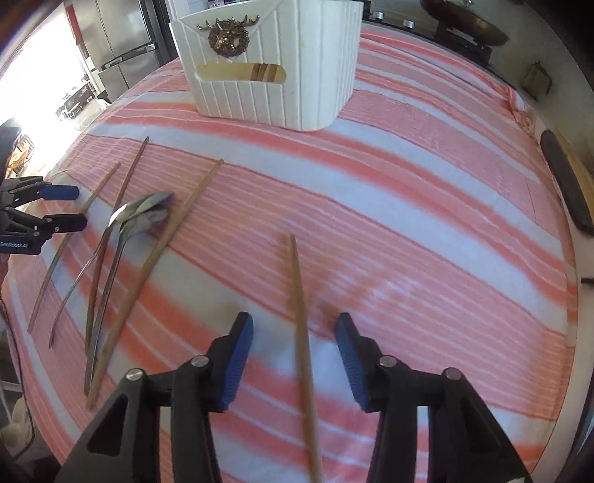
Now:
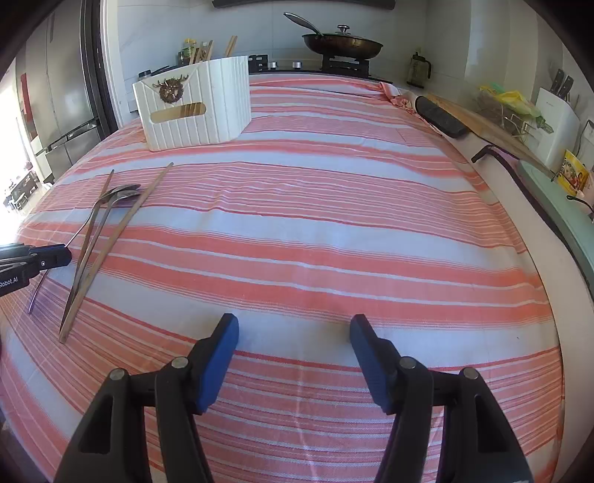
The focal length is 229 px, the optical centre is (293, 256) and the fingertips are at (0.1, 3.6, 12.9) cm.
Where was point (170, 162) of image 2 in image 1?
[219, 156]
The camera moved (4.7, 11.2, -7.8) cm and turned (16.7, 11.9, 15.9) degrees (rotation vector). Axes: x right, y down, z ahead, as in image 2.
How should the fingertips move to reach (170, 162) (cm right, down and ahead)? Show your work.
Same point in image 1: (219, 156)
Lens distortion: too large to triangulate
Depth by eye: about 25.5 cm
Right of the camera: about -16.4 cm
Down from the camera: about -12.6 cm
From the fingertips = (right, down, depth) - fingertips = (-16.4, -12.6, 25.5) - (0.1, 3.6, 12.9) = (-16.5, -16.2, 12.6) cm
Would closing now pinch that exact spot? no
